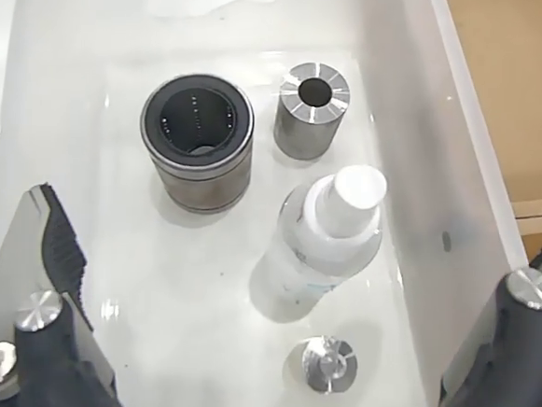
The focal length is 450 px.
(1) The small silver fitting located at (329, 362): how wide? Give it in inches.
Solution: About 1.0 inches, judging by the image.
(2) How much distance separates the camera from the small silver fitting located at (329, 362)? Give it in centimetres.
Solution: Roughly 19.3 centimetres from the viewpoint.
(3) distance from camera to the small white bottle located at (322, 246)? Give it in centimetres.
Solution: The camera is 14.7 centimetres from the small white bottle located at (322, 246).
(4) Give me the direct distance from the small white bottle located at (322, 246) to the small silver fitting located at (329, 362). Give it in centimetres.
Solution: Close to 7.6 centimetres.
